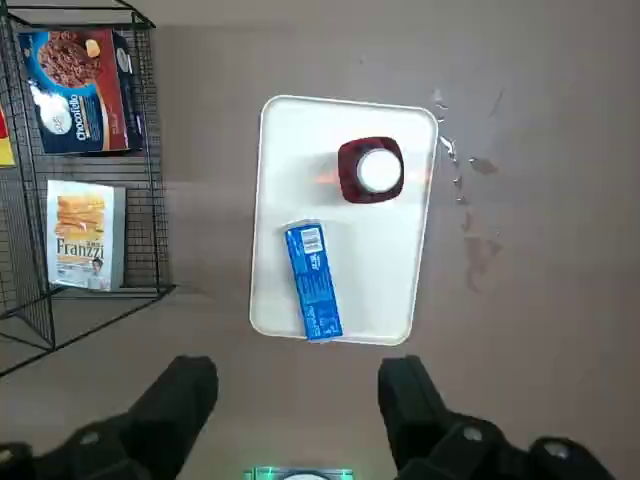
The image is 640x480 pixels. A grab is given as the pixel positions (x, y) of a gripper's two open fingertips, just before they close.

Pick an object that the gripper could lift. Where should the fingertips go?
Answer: [[290, 283], [338, 274]]

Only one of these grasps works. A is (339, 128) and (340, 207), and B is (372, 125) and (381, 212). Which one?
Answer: B

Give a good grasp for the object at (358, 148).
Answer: [[369, 122], [373, 210]]

